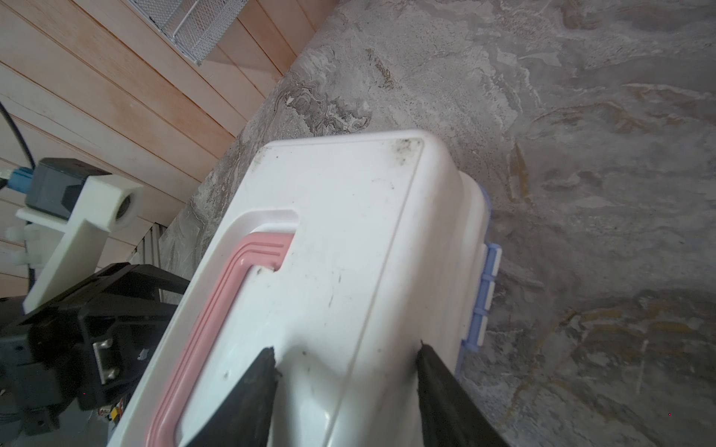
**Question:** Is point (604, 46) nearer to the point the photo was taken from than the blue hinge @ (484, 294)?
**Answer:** no

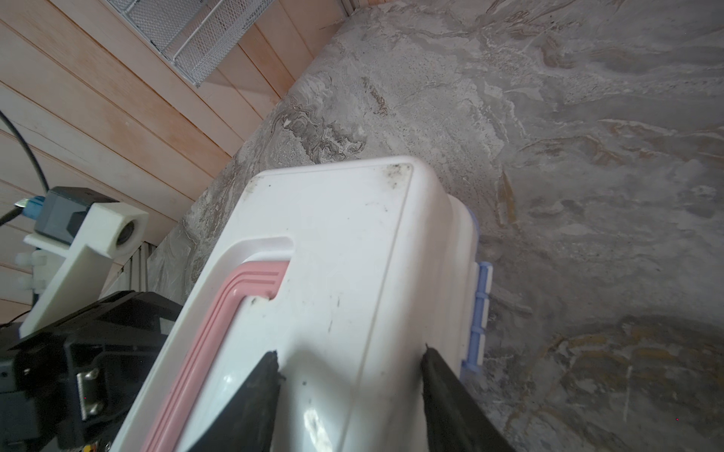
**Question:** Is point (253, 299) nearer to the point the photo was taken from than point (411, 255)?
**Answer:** no

